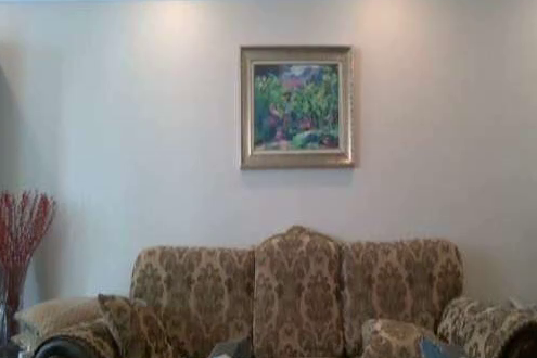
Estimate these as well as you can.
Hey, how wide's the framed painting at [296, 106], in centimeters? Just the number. 79.9
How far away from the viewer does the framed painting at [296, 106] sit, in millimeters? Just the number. 2508
